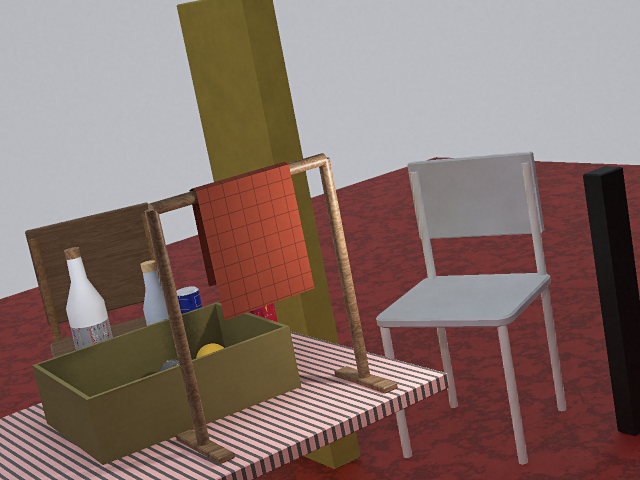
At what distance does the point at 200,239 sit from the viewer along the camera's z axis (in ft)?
6.364

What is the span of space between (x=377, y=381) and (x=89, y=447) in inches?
20.44

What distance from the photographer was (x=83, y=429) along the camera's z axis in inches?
79.72

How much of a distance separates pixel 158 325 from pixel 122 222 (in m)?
1.670

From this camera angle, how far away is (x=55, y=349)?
3854 mm

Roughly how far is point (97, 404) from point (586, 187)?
183.6 cm

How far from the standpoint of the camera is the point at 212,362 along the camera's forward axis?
6.792 feet

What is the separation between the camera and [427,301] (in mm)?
3600

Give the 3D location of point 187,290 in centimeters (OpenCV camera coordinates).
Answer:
(-28.2, 10.7, 248.0)

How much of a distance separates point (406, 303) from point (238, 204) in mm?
1748

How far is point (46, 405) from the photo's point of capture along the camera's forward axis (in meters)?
2.201

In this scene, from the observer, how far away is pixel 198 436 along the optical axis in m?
1.951

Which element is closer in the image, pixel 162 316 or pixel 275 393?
pixel 275 393

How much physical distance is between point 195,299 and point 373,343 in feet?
7.677

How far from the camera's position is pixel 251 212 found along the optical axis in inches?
76.93

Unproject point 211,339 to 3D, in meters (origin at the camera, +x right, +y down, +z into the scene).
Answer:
(-0.223, 0.204, 2.392)

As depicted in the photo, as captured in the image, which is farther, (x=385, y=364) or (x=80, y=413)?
(x=385, y=364)

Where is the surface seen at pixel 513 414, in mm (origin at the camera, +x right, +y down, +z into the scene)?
(564, 509, 3396)

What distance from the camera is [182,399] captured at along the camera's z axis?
2047 mm

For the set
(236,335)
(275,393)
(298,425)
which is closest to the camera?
(298,425)

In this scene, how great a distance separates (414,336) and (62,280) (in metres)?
1.511

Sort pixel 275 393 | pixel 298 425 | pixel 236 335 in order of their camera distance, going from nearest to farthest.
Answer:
pixel 298 425
pixel 275 393
pixel 236 335
